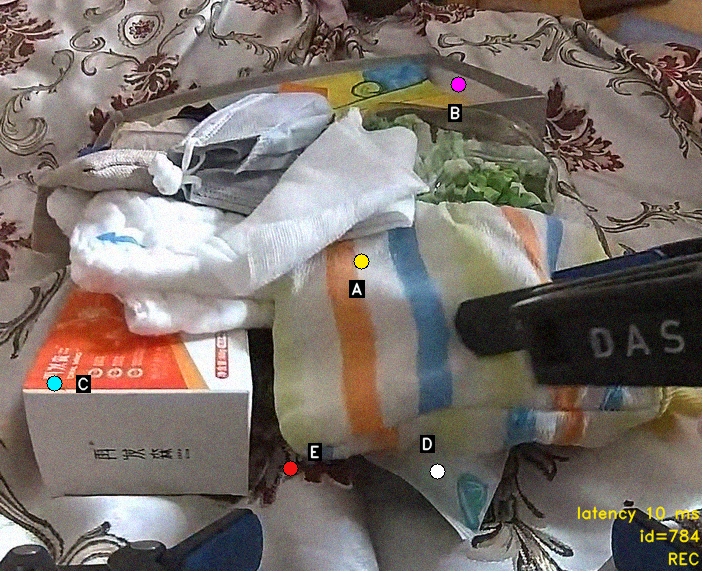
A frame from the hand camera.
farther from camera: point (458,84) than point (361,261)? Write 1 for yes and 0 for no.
1
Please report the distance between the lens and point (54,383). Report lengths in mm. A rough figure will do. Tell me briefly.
It's 149 millimetres away.
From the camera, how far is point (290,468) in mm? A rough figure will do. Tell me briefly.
Point (290,468) sits about 176 millimetres away.
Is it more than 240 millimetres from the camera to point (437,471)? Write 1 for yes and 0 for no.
0
